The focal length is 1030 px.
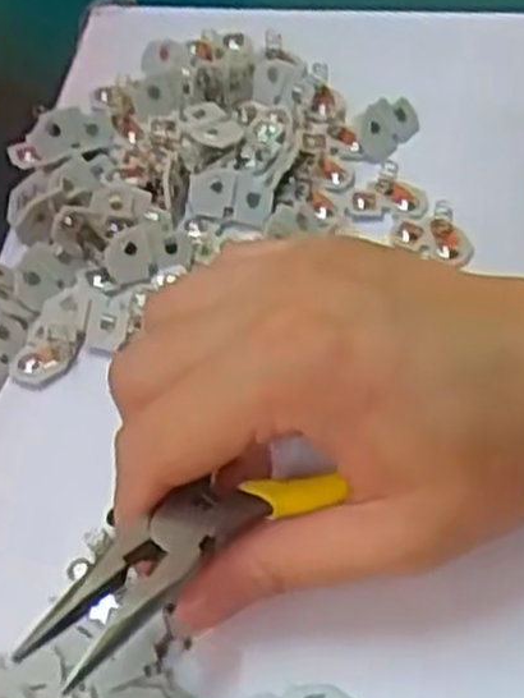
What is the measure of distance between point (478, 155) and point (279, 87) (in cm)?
7.5

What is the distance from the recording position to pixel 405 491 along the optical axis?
0.734ft

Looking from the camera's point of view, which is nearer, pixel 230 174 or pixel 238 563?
pixel 238 563

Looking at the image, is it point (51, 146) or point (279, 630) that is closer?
point (279, 630)

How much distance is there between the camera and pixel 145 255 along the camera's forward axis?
0.328 meters

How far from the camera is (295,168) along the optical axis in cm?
35.0

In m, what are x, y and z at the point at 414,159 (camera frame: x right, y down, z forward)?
(0.054, -0.066, 0.364)

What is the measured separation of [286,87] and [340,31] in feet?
0.135

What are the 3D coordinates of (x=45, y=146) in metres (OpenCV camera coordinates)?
(-0.073, -0.068, 0.365)

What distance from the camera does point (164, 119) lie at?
0.377 meters

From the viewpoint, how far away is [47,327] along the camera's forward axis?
1.033 feet

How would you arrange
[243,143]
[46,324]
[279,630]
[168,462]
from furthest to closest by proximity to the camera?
[243,143] > [46,324] > [279,630] > [168,462]

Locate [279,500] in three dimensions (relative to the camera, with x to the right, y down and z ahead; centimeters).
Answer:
(0.4, 3.6, 23.8)

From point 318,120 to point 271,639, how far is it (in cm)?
19.3

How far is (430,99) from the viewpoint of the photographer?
14.87 inches

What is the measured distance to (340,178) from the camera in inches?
13.84

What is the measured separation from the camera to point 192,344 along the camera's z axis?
0.789 ft

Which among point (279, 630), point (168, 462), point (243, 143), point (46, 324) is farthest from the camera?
point (243, 143)

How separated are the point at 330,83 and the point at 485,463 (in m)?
0.196

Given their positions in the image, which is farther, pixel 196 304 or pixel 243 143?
pixel 243 143

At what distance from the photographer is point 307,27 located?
40.4 cm

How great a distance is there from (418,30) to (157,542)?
0.256 meters
